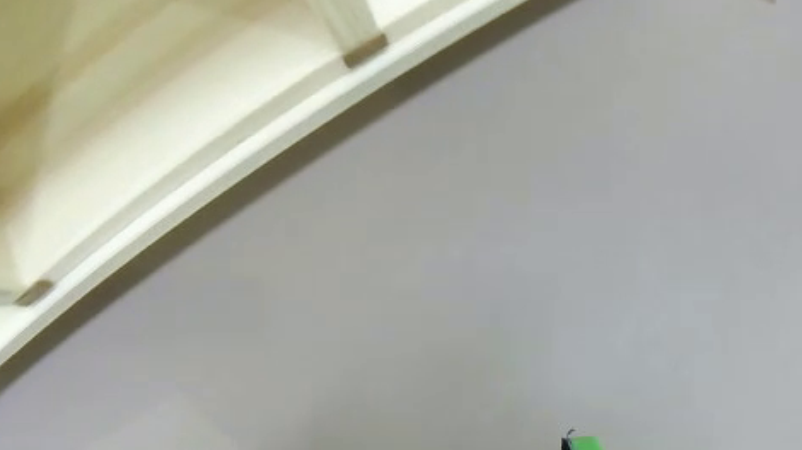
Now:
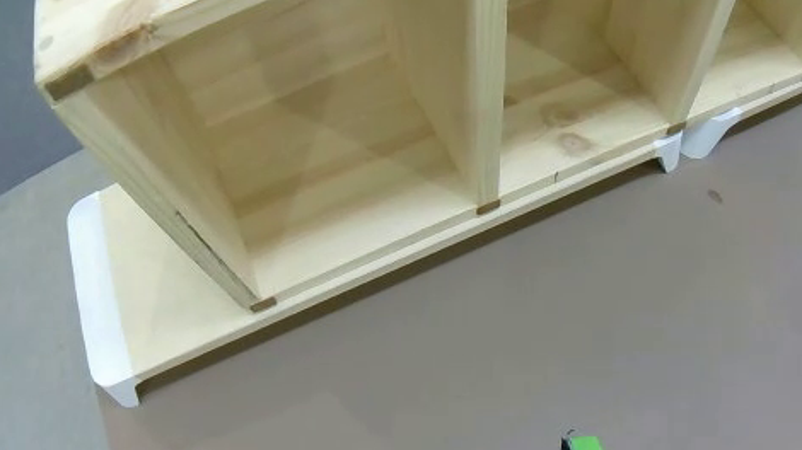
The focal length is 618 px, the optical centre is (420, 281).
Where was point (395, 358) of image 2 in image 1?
[263, 327]
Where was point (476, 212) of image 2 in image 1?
[345, 63]
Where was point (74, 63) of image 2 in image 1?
out of view
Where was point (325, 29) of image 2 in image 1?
out of view
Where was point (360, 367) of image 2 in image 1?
[215, 347]
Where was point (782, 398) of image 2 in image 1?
out of view
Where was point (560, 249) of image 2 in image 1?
[516, 99]
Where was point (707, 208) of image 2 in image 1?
[753, 10]
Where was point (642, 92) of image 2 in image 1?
out of view
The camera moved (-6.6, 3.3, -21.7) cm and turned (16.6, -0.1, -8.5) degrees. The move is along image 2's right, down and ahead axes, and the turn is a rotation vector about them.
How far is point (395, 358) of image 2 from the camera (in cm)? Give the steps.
Same point in image 1: (263, 327)
Lens distortion: small
Without the rotation = (263, 327) rotated by (-16.6, 0.1, 8.5) degrees = (235, 490)
Shift in x = 235 - 395 = -160 px
Pixels from centre = 235 - 420 = -185 px
Depth = (focal length * move right - pixels from centre * move ahead) / shift = (618 * (-6.6) - (-185) * (-21.7)) / (-160) = (-4078.8 - 4014.5) / (-160) = -8093.3 / (-160) = 50.6 cm
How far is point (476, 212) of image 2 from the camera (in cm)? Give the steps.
Same point in image 1: (345, 63)
Lens distortion: too large to triangulate
Depth ~ 48.0 cm
